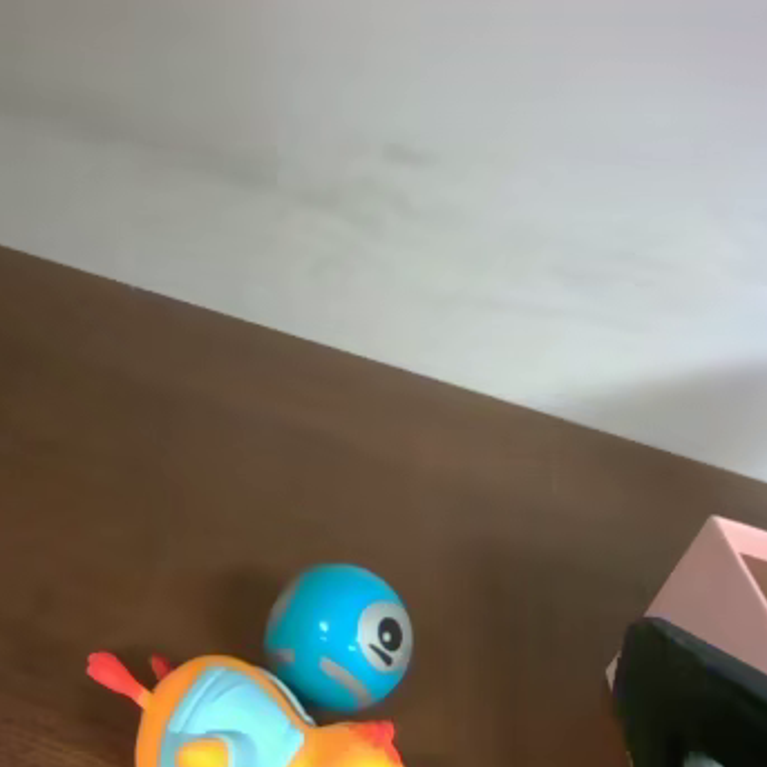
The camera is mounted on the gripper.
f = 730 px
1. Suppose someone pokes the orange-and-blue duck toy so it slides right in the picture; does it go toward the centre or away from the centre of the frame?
toward the centre
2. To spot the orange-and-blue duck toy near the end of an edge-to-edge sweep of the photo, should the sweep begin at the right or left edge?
right
